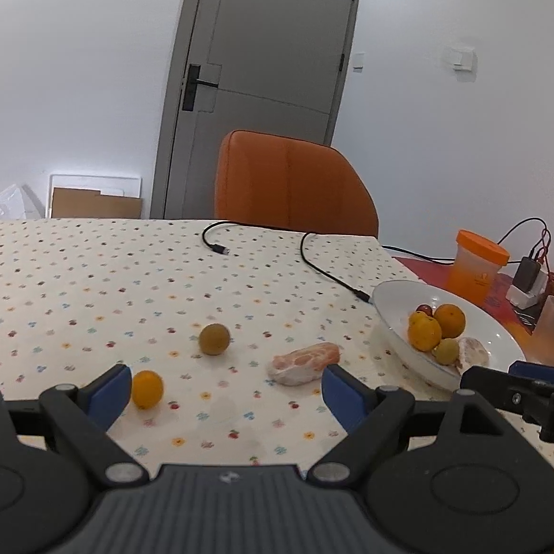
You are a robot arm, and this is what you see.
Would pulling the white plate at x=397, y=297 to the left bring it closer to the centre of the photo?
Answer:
yes
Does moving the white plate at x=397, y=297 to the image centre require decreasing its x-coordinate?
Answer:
yes
